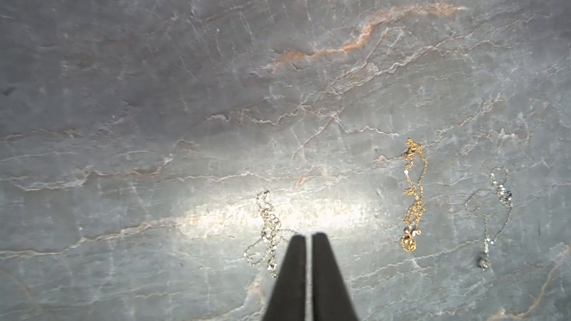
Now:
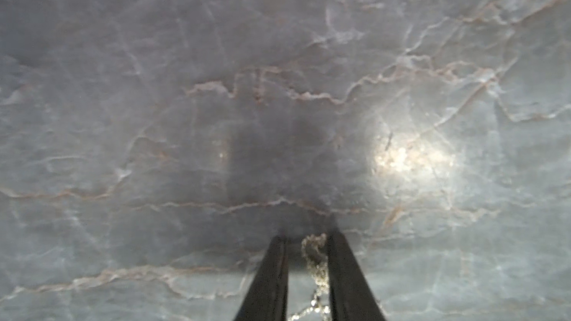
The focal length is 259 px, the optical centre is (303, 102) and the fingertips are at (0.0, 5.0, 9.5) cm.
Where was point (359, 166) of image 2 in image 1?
[284, 154]
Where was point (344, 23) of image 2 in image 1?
[276, 92]
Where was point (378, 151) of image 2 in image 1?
[292, 147]
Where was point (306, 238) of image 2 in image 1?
[259, 195]
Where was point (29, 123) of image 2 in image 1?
[124, 133]
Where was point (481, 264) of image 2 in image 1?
[344, 206]
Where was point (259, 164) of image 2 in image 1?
[238, 154]
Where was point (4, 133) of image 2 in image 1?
[108, 139]
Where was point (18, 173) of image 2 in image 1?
[109, 161]
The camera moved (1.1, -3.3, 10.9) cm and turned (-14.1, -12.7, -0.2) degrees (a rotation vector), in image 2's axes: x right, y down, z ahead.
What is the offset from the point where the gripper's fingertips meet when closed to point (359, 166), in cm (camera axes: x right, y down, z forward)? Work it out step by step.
Same point in image 1: (284, 154)
Lens distortion: small
Corrected for the turn = (284, 154) rotated by (14.1, 12.7, 0.2) degrees = (342, 90)
Disparity in y = 90 - 166 = -76 px
Pixels from centre = 90 - 102 = -12 px
Depth = (focal length · move down - pixels from centre · move ahead) / disparity = (259 · (-3.3) - (-12) · 10.9) / (-76) = (-854.7 - (-130.8)) / (-76) = -723.9 / (-76) = 9.5 cm
Right of the camera ≈ 2.1 cm
Down from the camera ≈ 2.2 cm
Offset = (right, down, depth) - fingertips = (2.1, 2.2, 9.5) - (0.0, 5.0, 9.5) = (2.1, -2.8, 0.0) cm
Is that point where the fingertips would close? no
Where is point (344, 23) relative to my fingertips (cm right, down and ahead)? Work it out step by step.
Same point in image 1: (276, 92)
Lens distortion: small, but non-square pixels can throw off triangulation
Depth by eye ≈ 7.7 cm
Right of the camera = (x - centre x) · depth / focal length = (344 - 303) · 7.7 / 259 = 1.2 cm
Down from the camera = (y - centre y) · depth / focal length = (23 - 102) · 7.7 / 259 = -2.3 cm
Offset = (right, down, depth) - fingertips = (1.2, -2.3, 7.7) - (0.0, 5.0, 9.5) = (1.2, -7.3, -1.8) cm
Is that point where the fingertips would close? no
